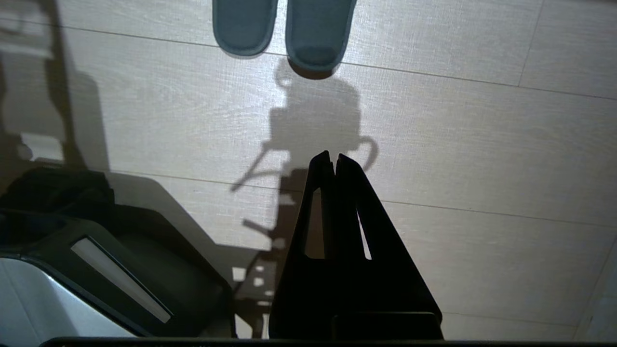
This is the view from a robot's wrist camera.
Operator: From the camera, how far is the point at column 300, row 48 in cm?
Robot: 39.2 cm.
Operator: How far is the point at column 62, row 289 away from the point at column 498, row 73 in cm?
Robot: 55.7 cm.
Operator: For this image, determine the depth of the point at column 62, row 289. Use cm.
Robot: 24.8 cm.
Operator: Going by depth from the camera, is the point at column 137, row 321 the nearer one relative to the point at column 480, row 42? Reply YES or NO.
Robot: YES.
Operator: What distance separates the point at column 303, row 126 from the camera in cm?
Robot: 45.6 cm.
